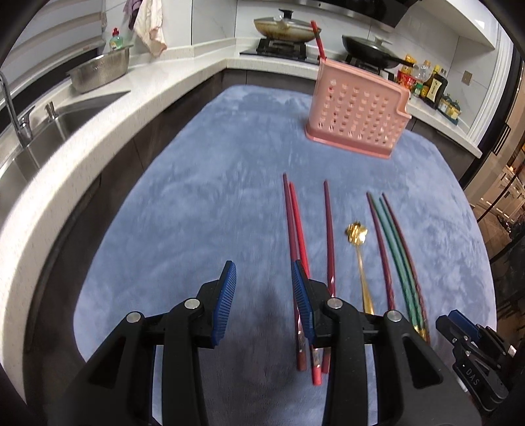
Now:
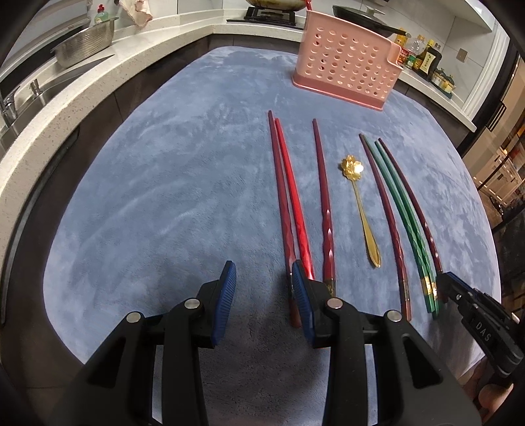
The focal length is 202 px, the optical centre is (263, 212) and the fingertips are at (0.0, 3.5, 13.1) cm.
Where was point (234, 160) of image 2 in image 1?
[253, 230]
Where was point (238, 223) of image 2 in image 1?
[257, 290]
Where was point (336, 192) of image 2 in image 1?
[341, 258]
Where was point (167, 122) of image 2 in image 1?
[188, 181]
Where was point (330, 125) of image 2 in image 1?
[340, 186]
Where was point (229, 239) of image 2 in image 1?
[249, 304]
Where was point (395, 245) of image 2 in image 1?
[389, 301]
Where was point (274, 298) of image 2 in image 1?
[285, 350]
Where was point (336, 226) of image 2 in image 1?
[339, 290]
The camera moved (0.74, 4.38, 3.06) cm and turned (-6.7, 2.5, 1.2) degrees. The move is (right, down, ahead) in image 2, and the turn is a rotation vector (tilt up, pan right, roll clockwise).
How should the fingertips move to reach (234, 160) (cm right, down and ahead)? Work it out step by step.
Same point in image 1: (253, 230)
Lens distortion: small
Without the rotation = (253, 230) rotated by (6.7, -2.5, -1.2) degrees = (244, 207)
Disparity in y = 207 - 160 = 47 px
Pixels from centre = 207 - 212 = -5 px
Depth = (focal length * move down - pixels from centre * move ahead) / disparity = (202 * 4.38 - (-5) * 3.06) / 47 = (884.76 - (-15.3)) / 47 = 900.06 / 47 = 19.2 cm
Right of the camera ≈ -2.8 cm
Down from the camera ≈ -5.1 cm
From the fingertips = (right, down, depth) - fingertips = (-2.8, -5.1, 19.2) - (0.0, 3.5, 13.1) = (-2.8, -8.6, 6.1) cm
Between the fingers? no
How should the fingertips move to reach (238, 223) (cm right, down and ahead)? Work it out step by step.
Same point in image 1: (257, 290)
Lens distortion: too large to triangulate
Estimated depth ≈ 15.9 cm
Right of the camera = (x - centre x) * depth / focal length = (238 - 263) * 15.9 / 202 = -2.0 cm
Down from the camera = (y - centre y) * depth / focal length = (223 - 212) * 15.9 / 202 = 0.9 cm
From the fingertips = (right, down, depth) - fingertips = (-2.0, 0.9, 15.9) - (0.0, 3.5, 13.1) = (-2.0, -2.6, 2.8) cm
Between the fingers? no
